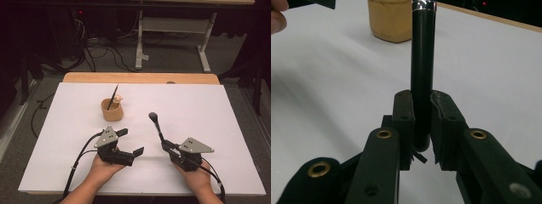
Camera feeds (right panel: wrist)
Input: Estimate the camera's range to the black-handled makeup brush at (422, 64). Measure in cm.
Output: Somewhere near 8.2 centimeters.
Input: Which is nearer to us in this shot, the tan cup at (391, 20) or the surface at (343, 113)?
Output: The closer one is the surface at (343, 113).
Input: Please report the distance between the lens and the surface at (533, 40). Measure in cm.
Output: It's 31.0 centimeters away.
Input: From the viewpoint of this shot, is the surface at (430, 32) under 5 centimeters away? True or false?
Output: False
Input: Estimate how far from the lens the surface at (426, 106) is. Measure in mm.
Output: Looks like 93 millimeters.
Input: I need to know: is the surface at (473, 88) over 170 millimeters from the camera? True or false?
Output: True
